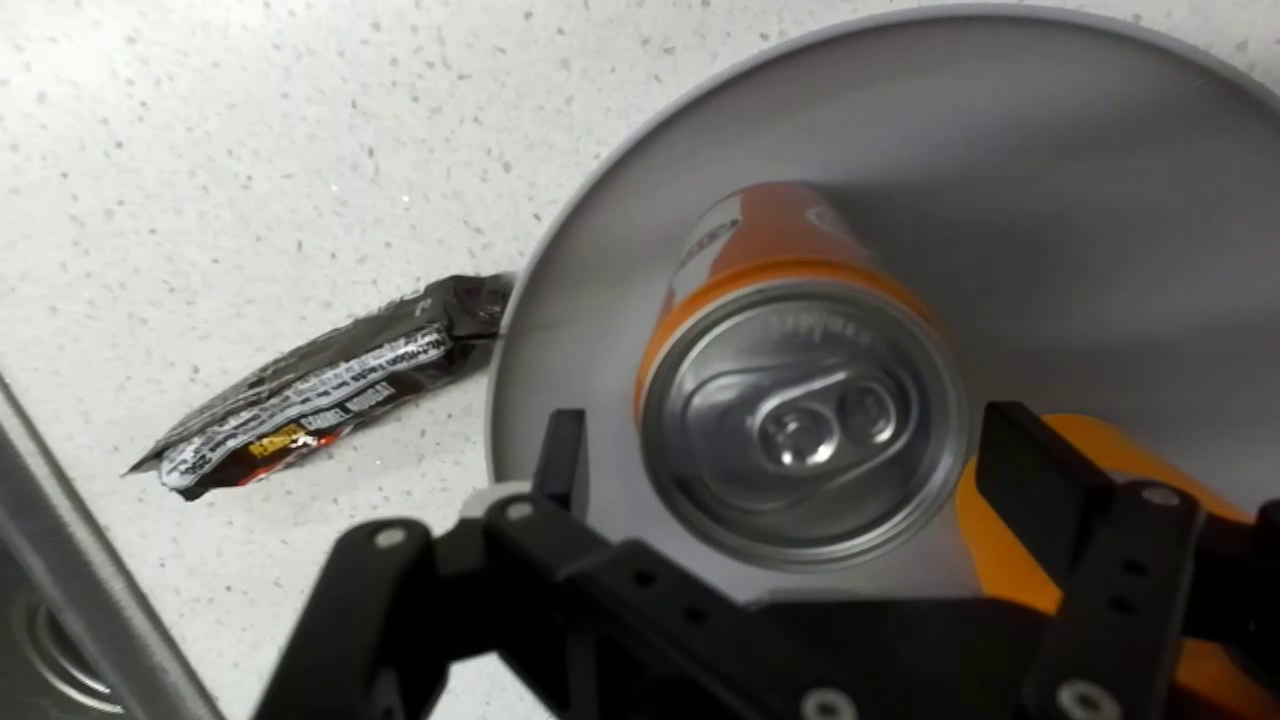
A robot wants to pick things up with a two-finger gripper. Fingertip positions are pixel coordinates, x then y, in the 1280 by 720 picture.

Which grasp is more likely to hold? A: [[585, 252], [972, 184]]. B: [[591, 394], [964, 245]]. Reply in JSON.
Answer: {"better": "B", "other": "slips"}

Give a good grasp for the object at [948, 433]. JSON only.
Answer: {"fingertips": [[601, 397], [986, 337]]}

